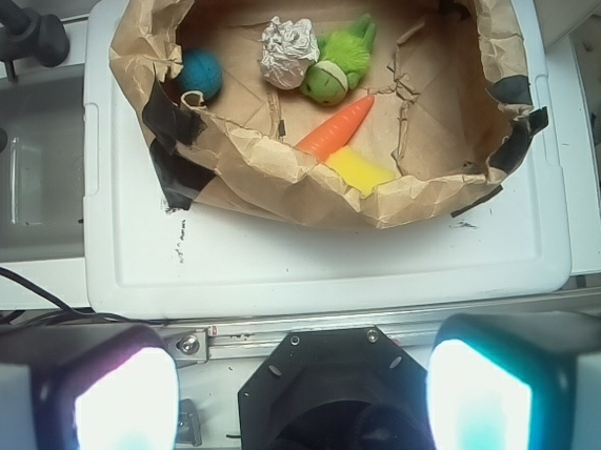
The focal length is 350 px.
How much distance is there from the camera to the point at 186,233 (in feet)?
0.99

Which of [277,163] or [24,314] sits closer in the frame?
[277,163]

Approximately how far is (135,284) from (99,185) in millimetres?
96

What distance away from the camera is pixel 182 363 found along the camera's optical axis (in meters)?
0.30

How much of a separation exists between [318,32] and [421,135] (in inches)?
5.09

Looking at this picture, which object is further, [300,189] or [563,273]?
[563,273]

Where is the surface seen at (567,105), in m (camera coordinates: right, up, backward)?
(0.241, 0.108, -0.297)

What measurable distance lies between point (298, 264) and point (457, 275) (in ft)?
0.44

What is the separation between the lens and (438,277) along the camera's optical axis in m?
0.29

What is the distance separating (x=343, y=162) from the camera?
0.906 ft

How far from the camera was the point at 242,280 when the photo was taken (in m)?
0.30

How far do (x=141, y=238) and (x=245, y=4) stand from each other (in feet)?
0.74

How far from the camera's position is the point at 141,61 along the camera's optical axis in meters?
0.21

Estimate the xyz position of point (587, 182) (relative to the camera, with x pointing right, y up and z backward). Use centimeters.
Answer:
(25.6, 3.8, -29.5)

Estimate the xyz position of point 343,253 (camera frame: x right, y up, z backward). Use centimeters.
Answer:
(3.7, -2.5, -29.6)

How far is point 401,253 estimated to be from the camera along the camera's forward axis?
29.6 cm

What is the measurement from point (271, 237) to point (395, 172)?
0.12m

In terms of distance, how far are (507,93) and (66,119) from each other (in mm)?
391

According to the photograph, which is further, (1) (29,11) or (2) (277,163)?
(1) (29,11)

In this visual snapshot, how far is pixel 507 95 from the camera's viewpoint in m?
0.20

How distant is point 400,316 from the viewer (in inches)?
11.61
